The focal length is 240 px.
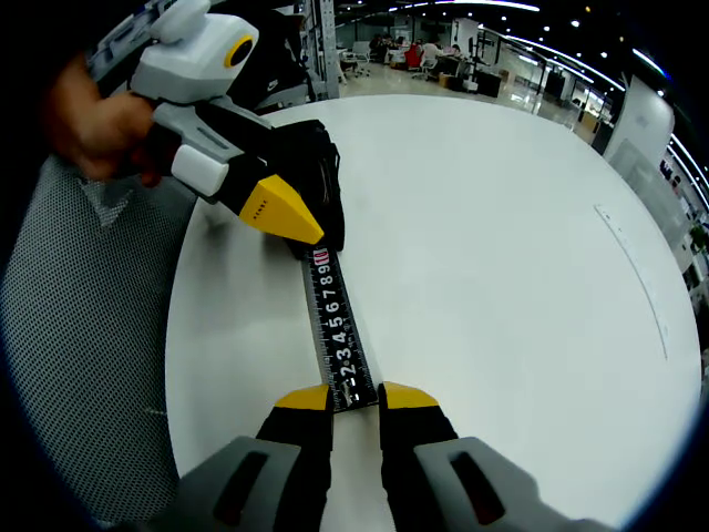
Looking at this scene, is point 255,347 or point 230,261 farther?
point 230,261

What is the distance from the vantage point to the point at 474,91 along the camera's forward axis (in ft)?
9.460

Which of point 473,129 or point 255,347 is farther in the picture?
point 473,129

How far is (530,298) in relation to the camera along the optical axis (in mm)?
152

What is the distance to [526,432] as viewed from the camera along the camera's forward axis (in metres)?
0.098

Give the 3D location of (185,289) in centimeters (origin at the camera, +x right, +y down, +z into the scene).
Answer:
(-15.4, 1.4, 16.8)

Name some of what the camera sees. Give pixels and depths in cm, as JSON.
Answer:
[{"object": "blade", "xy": [335, 334], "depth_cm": 12.8}]

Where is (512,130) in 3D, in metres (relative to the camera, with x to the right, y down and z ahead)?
(0.329, -0.307, 0.348)

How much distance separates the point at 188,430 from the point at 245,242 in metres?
0.166

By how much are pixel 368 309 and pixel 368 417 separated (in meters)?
0.070

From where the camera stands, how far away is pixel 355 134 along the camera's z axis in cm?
29.6

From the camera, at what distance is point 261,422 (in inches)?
4.53

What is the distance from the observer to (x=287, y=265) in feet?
0.580

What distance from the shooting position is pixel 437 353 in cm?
13.6

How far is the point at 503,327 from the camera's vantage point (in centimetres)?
14.1

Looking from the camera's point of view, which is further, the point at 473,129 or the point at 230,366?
the point at 473,129

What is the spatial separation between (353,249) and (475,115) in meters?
0.454

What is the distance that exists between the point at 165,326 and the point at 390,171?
0.280m
